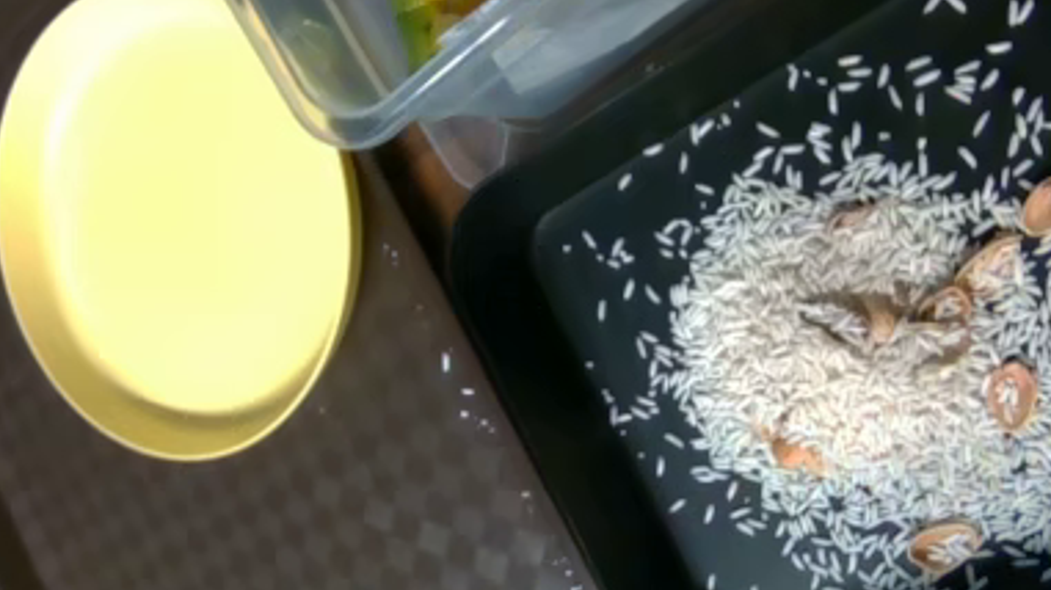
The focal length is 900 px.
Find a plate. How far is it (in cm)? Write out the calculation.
Position in the image: (175, 202)
Endpoints: (31, 51), (298, 403)
Apparent size = sqrt((298 - 31)^2 + (403 - 51)^2) = 442 px
Physical size ≈ 18.2 cm
Distance from the camera = focal length * physical size / apparent size = 900 * 18.2 / 442 = 37.1 cm
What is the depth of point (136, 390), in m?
0.383
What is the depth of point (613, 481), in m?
0.299
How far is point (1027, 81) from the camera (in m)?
0.234
